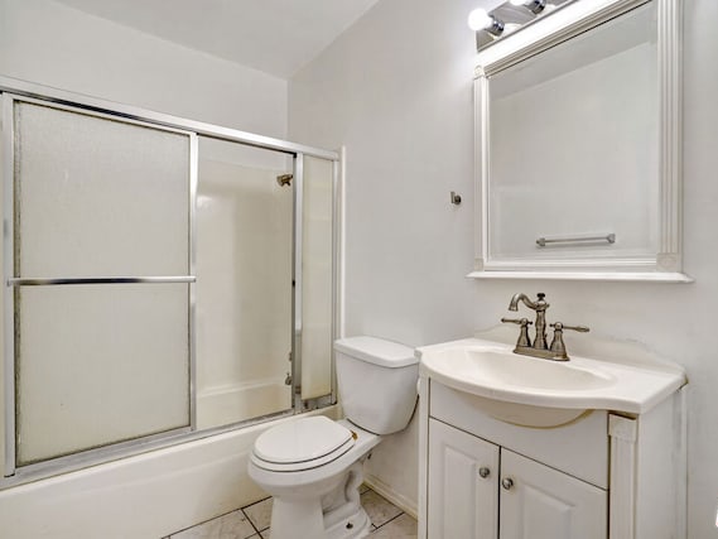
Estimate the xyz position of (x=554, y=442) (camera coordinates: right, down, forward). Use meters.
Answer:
(0.44, 0.39, 0.84)

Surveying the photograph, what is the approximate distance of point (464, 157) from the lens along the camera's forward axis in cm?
143

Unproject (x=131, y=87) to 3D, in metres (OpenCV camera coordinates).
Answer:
(-1.26, -1.01, 2.15)

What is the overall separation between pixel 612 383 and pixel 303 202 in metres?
1.63

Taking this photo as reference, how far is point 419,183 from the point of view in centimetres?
162

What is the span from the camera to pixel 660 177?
3.02ft

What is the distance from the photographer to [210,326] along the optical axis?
2.42 m

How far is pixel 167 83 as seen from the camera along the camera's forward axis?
227cm

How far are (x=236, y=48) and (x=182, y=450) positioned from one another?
222 cm

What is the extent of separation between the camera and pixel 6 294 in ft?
4.47

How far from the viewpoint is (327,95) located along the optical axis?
2.26 meters

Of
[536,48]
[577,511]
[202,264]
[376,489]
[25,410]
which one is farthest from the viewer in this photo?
[202,264]

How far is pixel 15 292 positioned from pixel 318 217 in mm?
1279

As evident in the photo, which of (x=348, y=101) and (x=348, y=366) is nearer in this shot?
(x=348, y=366)

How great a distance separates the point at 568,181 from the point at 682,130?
0.29m

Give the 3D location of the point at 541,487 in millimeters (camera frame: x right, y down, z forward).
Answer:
(421, 501, 848)

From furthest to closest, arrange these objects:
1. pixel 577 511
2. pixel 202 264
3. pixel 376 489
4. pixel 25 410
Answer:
pixel 202 264 > pixel 376 489 > pixel 25 410 > pixel 577 511

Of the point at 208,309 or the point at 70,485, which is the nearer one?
the point at 70,485

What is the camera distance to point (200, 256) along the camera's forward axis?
240 centimetres

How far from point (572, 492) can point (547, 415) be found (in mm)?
183

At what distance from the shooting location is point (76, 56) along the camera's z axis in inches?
78.8

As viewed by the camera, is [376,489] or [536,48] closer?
[536,48]

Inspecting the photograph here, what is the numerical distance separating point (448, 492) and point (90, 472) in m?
1.34
